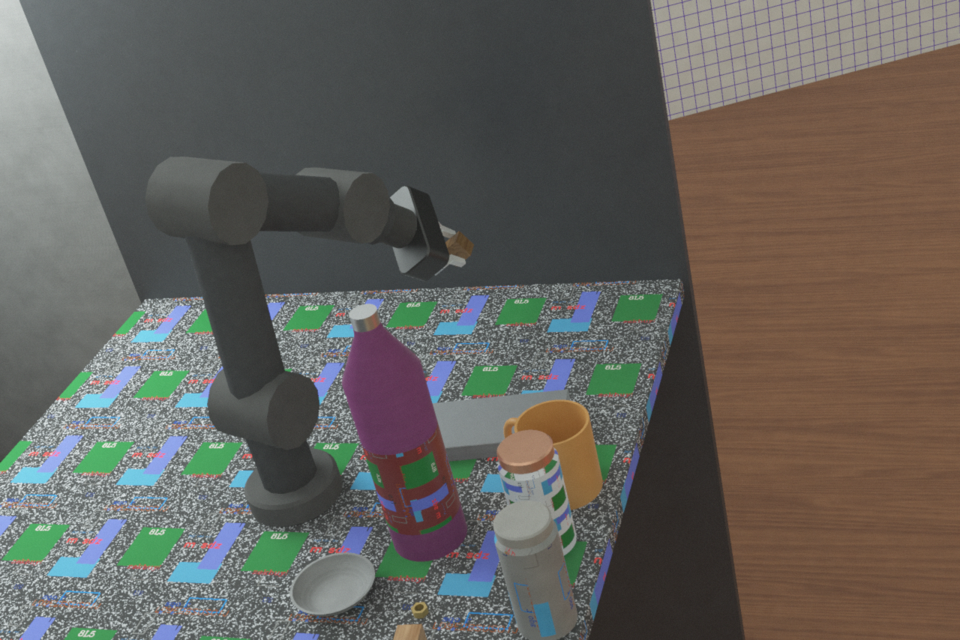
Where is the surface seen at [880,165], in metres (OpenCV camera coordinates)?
(1.190, -0.460, 3.894)

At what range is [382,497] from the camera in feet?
4.790

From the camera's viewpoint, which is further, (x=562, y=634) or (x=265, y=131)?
(x=265, y=131)

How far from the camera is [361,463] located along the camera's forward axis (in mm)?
1676

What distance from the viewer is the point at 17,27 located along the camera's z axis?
6.954ft

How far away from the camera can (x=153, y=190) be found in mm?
1435

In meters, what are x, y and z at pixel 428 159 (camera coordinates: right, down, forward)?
(-0.075, -0.233, 1.900)

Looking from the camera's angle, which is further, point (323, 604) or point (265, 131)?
point (265, 131)

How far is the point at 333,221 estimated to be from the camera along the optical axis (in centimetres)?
163.2

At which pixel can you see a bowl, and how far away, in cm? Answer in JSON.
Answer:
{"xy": [332, 584], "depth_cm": 148.4}

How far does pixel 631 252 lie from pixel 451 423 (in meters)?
0.409

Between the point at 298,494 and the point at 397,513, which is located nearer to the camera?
the point at 397,513

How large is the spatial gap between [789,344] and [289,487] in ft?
6.250

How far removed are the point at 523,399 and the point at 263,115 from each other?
608 millimetres

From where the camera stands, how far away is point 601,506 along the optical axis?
1506 mm

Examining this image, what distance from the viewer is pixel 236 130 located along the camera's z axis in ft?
6.442

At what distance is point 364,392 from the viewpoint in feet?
4.507

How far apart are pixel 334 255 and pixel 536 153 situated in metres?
0.391

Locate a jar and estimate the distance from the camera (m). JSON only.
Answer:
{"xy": [536, 478], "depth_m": 1.379}
